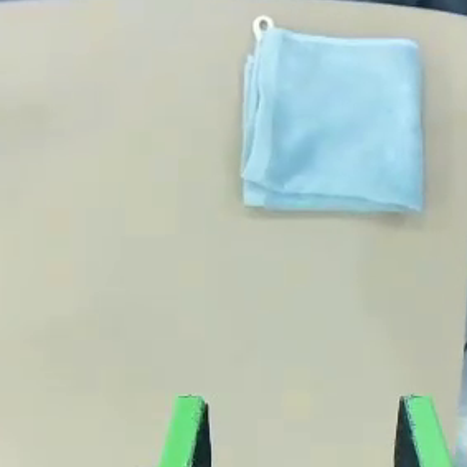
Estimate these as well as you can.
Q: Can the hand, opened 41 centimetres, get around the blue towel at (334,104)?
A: yes
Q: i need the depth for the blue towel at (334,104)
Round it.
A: 56 centimetres or so.
